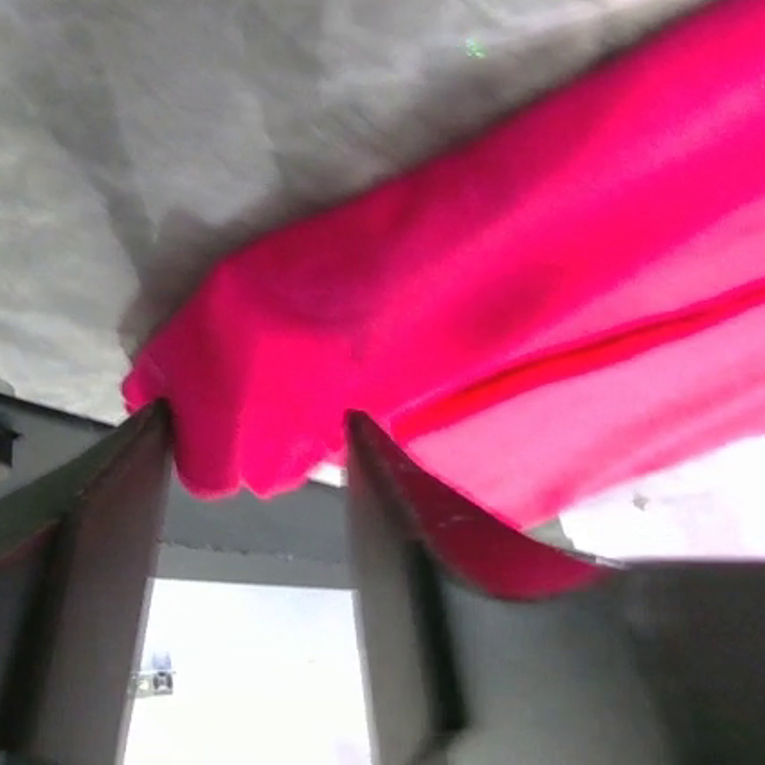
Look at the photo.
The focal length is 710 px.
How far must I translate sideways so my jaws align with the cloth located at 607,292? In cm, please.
7.0 centimetres to the right
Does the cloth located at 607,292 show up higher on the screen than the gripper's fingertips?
yes
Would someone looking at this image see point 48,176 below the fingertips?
no
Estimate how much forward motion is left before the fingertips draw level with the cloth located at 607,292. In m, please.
approximately 0.016 metres
